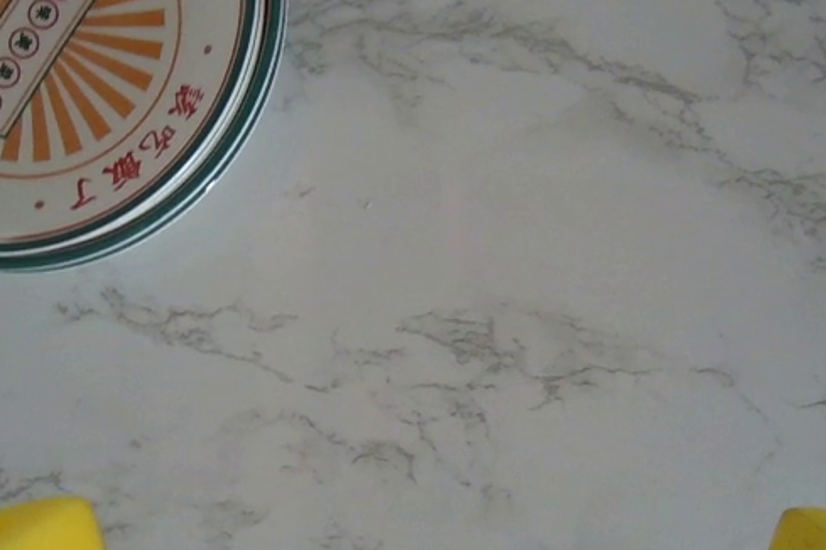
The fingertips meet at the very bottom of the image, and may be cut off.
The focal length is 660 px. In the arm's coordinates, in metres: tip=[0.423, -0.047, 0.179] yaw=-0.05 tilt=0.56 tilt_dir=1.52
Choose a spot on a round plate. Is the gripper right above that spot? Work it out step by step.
Round plate: pixel (83, 75)
Where the gripper would land: (437, 426)
Error right in the image ≈ -0.130 m
Error up in the image ≈ 0.129 m
Image right, in the arm's axes = (cos(yaw), sin(yaw)) = (cos(-0.05), sin(-0.05)) = (0.999, -0.050)
Image up, in the arm's axes = (-sin(yaw), cos(yaw)) = (0.050, 0.999)
Move = error right × image right + error up × image up = -0.130 × (0.999, -0.050) + 0.129 × (0.050, 0.999) = (-0.123, 0.135) m
New position = tip + move = (0.423, -0.047) + (-0.123, 0.135) = (0.300, 0.088) m
Distance to move = √((-0.123)² + 0.135²) = 0.183 m
Lined up (within 0.02 m)? 0.183 ≥ 0.02, so no
